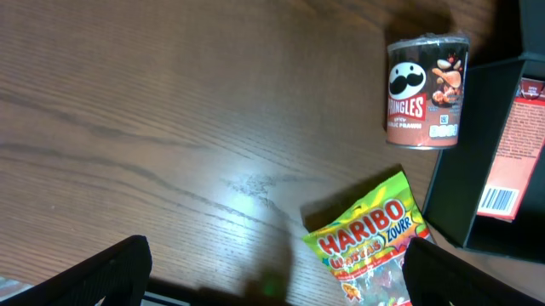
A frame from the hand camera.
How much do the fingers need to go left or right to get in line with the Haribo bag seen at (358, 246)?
10 cm to the right or so.
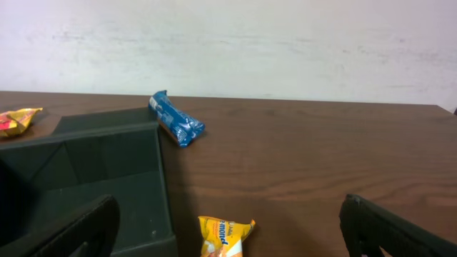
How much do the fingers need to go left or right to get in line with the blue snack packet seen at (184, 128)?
8 cm to the left or so.
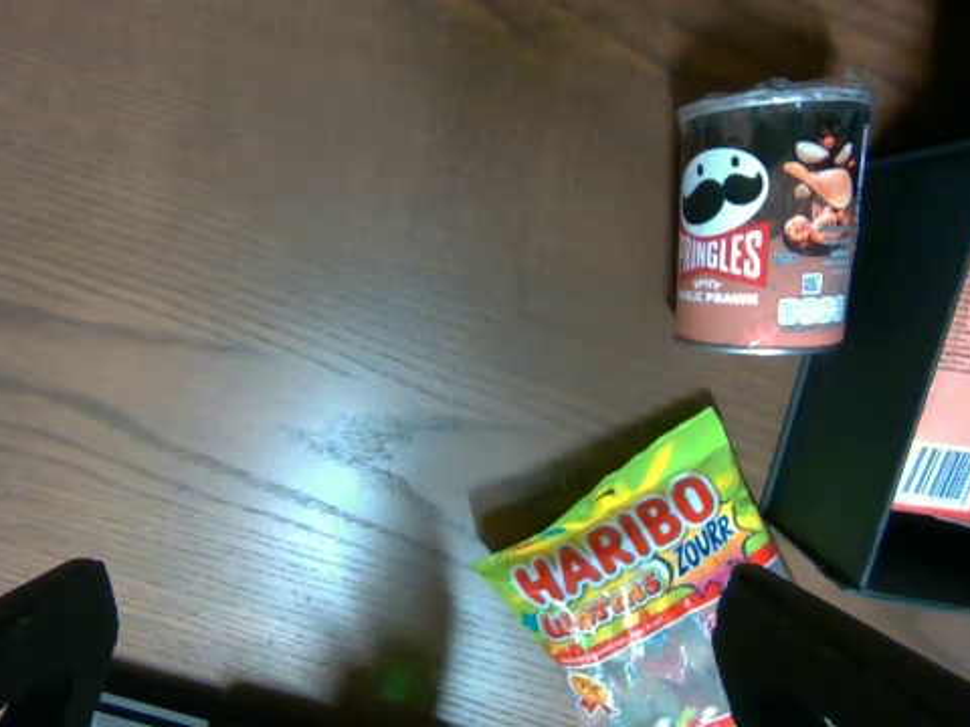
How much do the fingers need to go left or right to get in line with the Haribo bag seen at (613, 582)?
10 cm to the right or so.
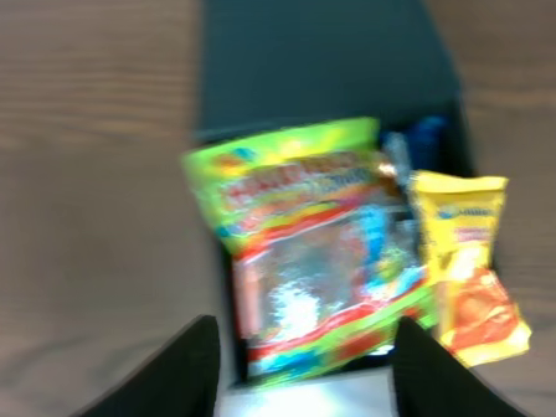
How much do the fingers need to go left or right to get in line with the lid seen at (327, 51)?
2 cm to the right or so.
